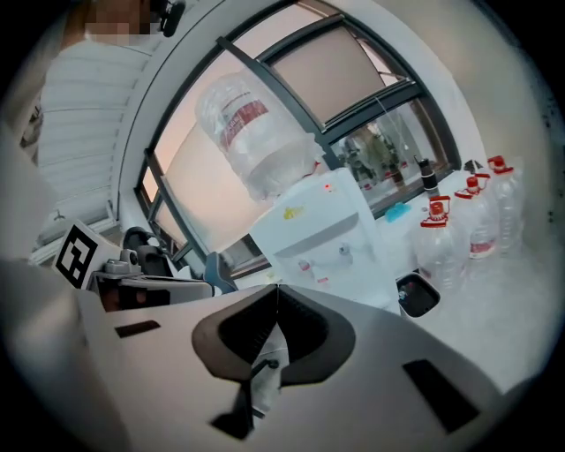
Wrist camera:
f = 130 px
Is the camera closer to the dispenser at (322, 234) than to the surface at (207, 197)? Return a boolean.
true
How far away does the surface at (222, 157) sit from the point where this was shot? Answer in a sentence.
The camera sees the surface at (222, 157) at a depth of 110.0 cm.
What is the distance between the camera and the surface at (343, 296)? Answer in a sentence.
The z-distance from the camera to the surface at (343, 296) is 38.7 cm.
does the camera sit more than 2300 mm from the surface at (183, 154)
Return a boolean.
false
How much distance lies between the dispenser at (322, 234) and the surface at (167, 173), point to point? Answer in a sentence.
Taking depth into account, the dispenser at (322, 234) and the surface at (167, 173) are 211.8 cm apart.
